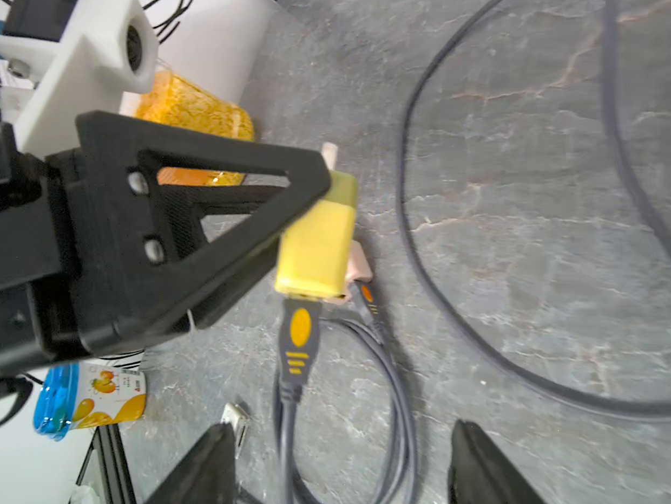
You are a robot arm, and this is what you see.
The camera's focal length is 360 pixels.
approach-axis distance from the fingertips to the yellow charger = 6 centimetres
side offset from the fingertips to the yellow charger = left by 1 centimetre
